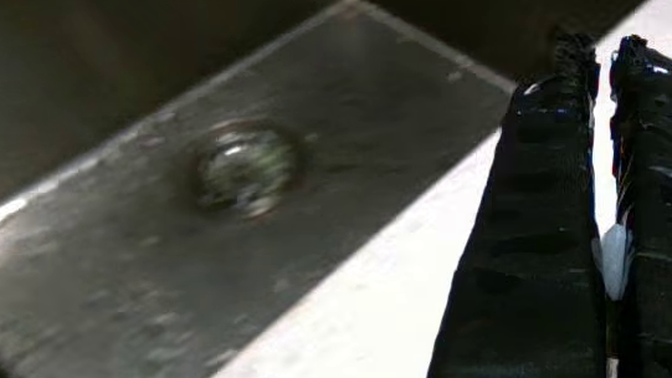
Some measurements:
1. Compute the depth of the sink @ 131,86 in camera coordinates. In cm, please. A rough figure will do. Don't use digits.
seventy-six centimetres
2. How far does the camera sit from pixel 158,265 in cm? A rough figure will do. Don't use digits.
sixty-eight centimetres
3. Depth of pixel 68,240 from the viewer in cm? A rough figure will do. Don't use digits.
seventy-one centimetres
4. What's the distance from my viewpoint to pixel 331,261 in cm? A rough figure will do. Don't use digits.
sixty-six centimetres
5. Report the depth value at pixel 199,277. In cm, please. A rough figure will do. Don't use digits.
sixty-seven centimetres
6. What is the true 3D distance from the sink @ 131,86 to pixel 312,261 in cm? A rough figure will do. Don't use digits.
twenty-four centimetres
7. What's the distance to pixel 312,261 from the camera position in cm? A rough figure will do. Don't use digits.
sixty-six centimetres
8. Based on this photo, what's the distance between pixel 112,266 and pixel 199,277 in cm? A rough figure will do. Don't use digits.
seven centimetres
